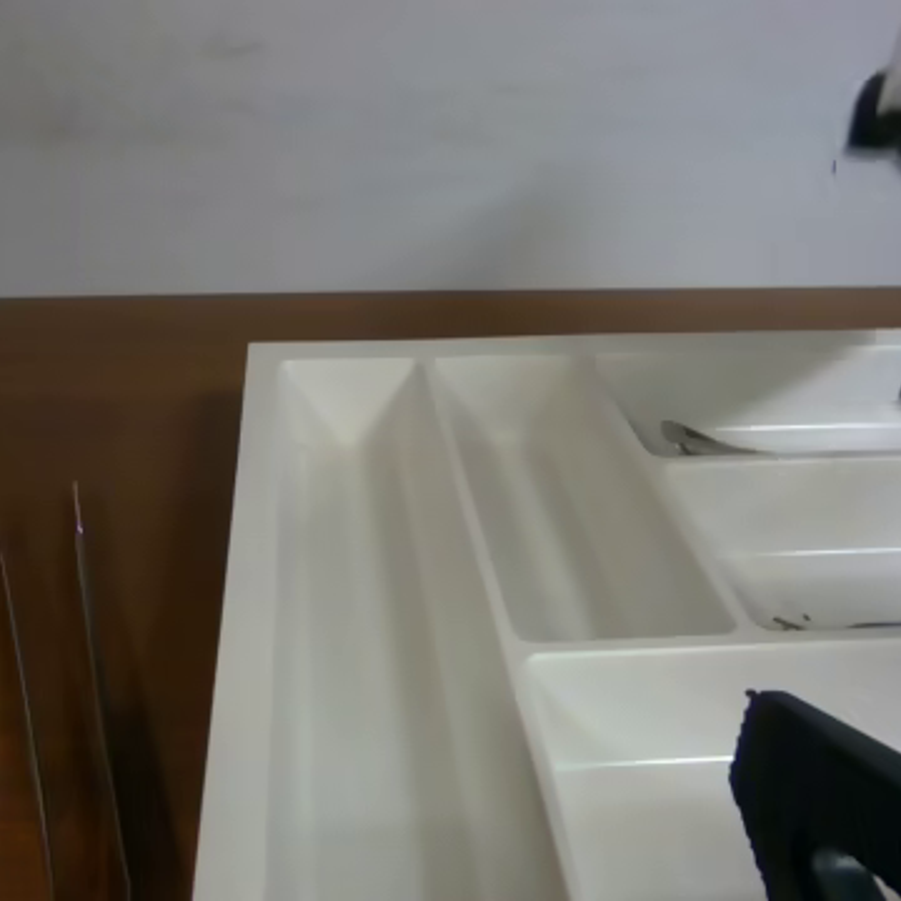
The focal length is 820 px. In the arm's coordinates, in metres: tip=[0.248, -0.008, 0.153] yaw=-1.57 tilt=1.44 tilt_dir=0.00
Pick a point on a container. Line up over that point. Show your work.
Container: pixel (356, 576)
Where the gripper would land: below the image
Gap right in the image: about 0.000 m
Gap up in the image: about 0.207 m
Image right, in the arm's axes = (cos(yaw), sin(yaw)) = (cos(-1.57), sin(-1.57)) = (0.001, -1.000)
Image up, in the arm's axes = (-sin(yaw), cos(yaw)) = (1.000, 0.001)
Move = gap right * image right + gap up * image up = 0.000 * (0.001, -1.000) + 0.207 * (1.000, 0.001) = (0.207, 0.000) m
New position = tip + move = (0.248, -0.008) + (0.207, 0.000) = (0.455, -0.008) m
Length of the move = sqrt(0.207^2 + 0.000^2) = 0.207 m
Lined up already (within 0.02 m)? 0.207 >= 0.02, so no
